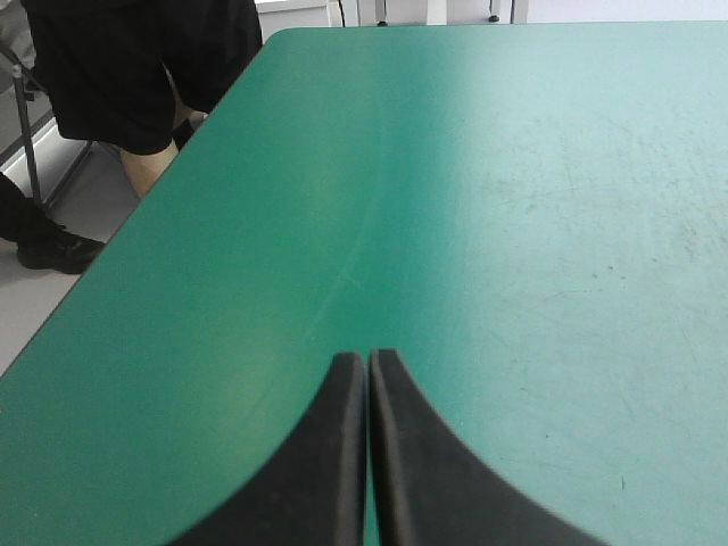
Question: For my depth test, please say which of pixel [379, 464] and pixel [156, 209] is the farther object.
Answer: Pixel [156, 209] is more distant.

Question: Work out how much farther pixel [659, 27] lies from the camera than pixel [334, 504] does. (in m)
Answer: The gap is 0.63 metres.

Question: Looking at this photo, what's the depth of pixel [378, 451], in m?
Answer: Pixel [378, 451] sits about 0.09 metres away.

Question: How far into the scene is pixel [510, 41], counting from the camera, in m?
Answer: Somewhere near 0.69 metres.

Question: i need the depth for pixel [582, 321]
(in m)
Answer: About 0.34 metres.

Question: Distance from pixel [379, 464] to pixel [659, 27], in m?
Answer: About 0.77 metres, straight-line.

